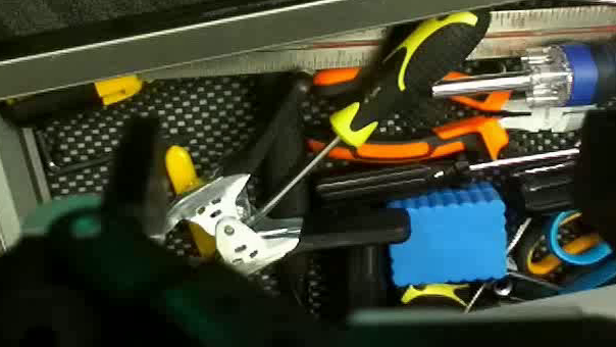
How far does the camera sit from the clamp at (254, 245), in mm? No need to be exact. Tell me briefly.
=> Maybe 435 mm.
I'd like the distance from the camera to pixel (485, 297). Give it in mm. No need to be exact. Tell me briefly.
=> Approximately 500 mm.
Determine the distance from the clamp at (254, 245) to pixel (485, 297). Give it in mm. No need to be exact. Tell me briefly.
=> 164 mm or so.
